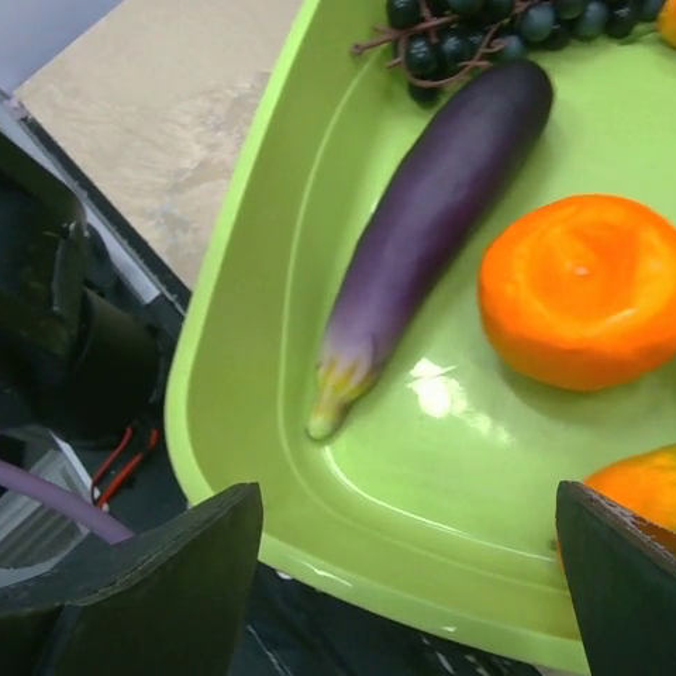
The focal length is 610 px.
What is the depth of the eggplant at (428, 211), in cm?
29.3
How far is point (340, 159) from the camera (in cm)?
31.0
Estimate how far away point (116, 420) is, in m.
0.28
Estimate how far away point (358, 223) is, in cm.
31.7
